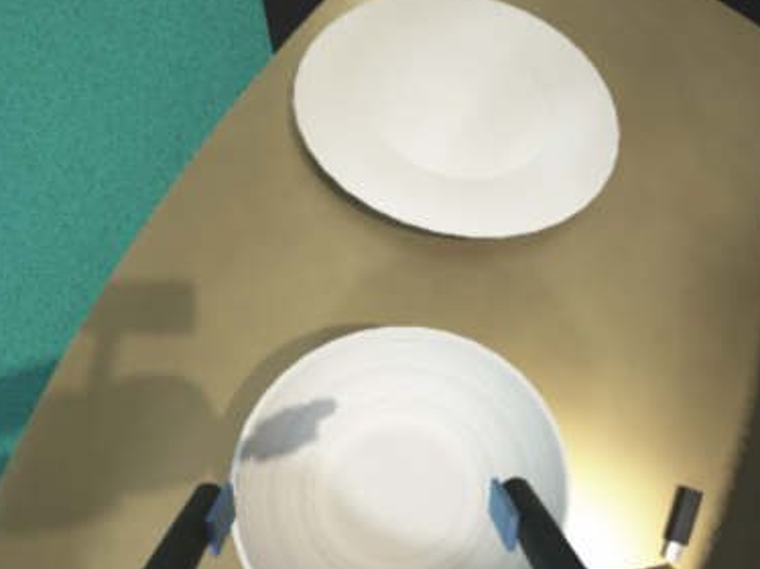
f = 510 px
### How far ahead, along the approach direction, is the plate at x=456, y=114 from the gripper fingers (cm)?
25.5 cm

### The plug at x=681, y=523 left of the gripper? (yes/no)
no

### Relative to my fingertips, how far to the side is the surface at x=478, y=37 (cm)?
right by 10.3 cm

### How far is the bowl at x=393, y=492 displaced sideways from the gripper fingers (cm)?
right by 2.0 cm

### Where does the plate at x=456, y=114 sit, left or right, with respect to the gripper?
right

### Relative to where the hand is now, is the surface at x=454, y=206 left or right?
right

